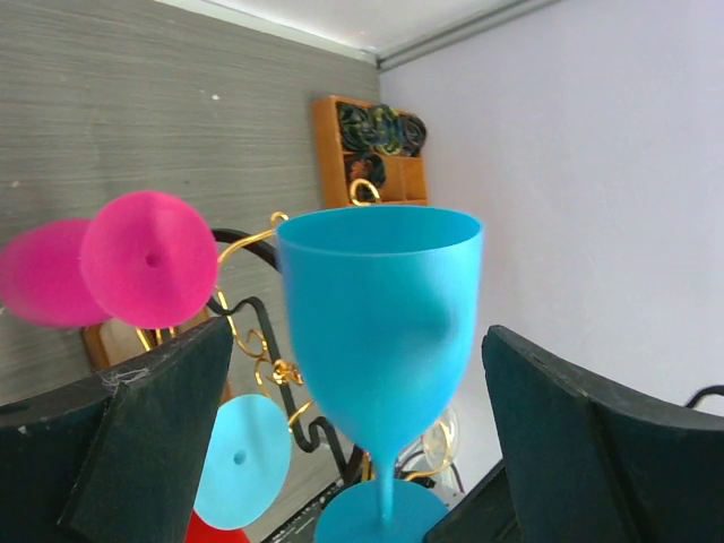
<question>how far is the hand from the blue bowl at (x=379, y=318) at the finger tips
(in m)</question>
<answer>approximately 0.01m</answer>
